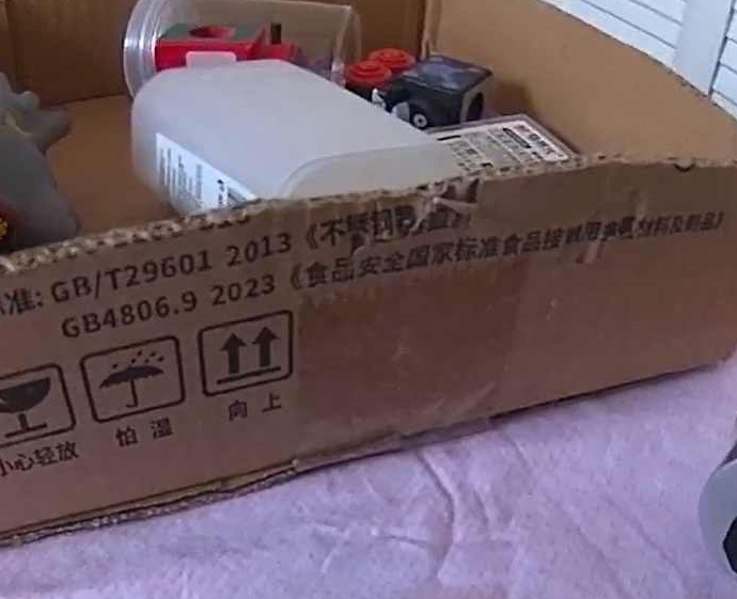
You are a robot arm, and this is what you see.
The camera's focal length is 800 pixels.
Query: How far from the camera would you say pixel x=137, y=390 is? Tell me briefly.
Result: The camera is 6.2 inches from pixel x=137, y=390.
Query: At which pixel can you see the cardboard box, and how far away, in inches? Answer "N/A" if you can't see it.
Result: x=405, y=355, 7.2 inches
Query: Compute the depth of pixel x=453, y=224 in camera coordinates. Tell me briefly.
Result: About 6.5 inches.
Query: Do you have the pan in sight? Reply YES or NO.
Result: NO
